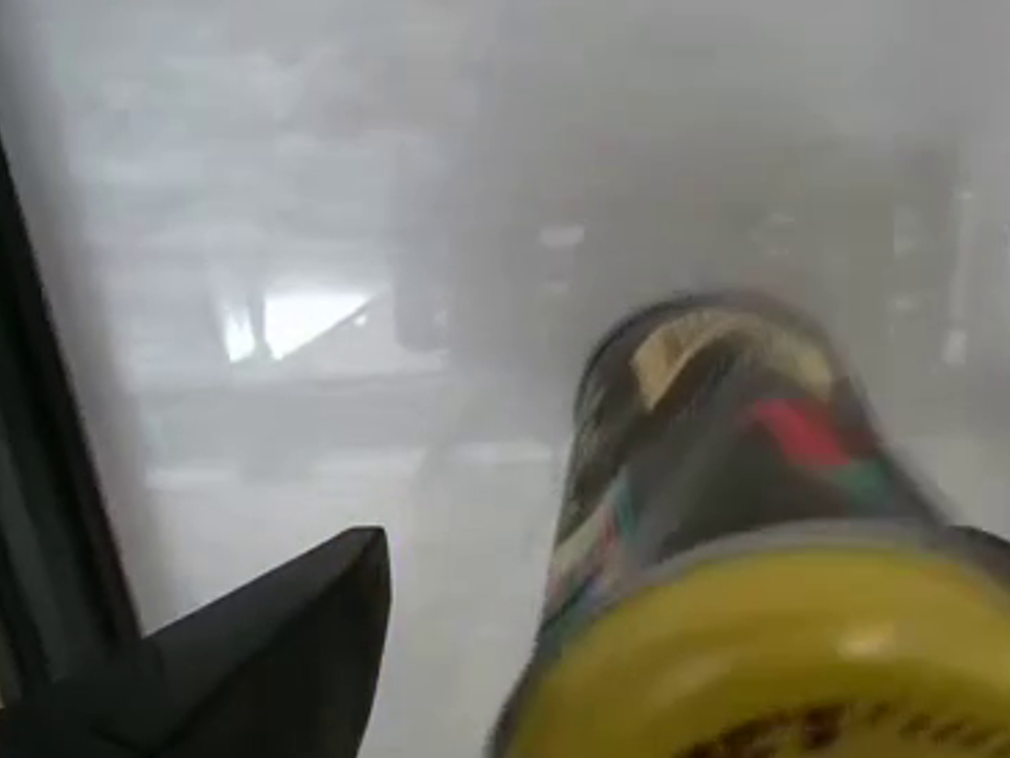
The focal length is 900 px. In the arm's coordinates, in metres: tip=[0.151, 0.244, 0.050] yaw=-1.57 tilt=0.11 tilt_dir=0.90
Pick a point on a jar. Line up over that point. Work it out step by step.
Jar: pixel (806, 634)
Spot straight below the gripper: (672, 434)
Gap right in the image ≈ 0.007 m
Gap up in the image ≈ 0.022 m, ignoring height (the point only appears below the landing spot because of the viewpoint)
Image right, in the arm's axes = (cos(yaw), sin(yaw)) = (cos(-1.57), sin(-1.57)) = (0.001, -1.000)
Image up, in the arm's axes = (-sin(yaw), cos(yaw)) = (1.000, 0.001)
Move = gap right * image right + gap up * image up = 0.007 * (0.001, -1.000) + 0.022 * (1.000, 0.001) = (0.022, -0.007) m
New position = tip + move = (0.151, 0.244) + (0.022, -0.007) = (0.173, 0.237) m
Distance to move = sqrt(0.022^2 + (-0.007)^2) = 0.023 m
Lined up to begin with (within 0.02 m)? 0.023 >= 0.02, so no
